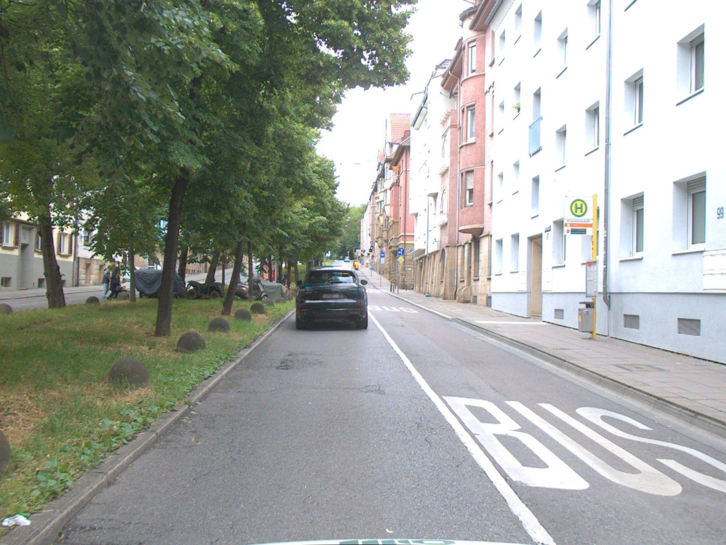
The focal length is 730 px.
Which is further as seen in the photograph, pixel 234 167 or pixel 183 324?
pixel 183 324

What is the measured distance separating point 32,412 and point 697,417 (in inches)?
283

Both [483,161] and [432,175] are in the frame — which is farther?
[432,175]

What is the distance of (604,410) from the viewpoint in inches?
362

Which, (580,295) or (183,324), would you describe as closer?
(183,324)

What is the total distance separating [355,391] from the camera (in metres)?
9.58

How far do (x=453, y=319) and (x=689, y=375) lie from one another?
48.6 feet

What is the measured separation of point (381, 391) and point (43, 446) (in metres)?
4.91

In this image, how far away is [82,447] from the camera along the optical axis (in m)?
5.82

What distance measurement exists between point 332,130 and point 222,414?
1968cm

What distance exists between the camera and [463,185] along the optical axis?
38228 millimetres

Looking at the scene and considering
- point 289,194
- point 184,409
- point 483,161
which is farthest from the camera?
point 483,161

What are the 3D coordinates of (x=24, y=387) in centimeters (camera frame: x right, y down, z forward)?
(-365, 119, 790)

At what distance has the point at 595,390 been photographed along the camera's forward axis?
11091 mm

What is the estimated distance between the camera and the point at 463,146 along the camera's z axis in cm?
3815

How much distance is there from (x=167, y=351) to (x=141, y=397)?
172 inches

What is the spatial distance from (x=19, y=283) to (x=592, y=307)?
3485 centimetres

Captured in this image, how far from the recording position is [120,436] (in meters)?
6.28

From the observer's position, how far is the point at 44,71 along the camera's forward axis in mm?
12146

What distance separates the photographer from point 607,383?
11.4 metres

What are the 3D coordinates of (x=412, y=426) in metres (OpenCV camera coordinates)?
(0.50, 1.49, 7.42)

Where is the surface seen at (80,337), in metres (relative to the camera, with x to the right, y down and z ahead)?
(-4.98, 1.09, 12.90)

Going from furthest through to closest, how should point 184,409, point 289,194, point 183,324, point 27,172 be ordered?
point 289,194
point 183,324
point 27,172
point 184,409
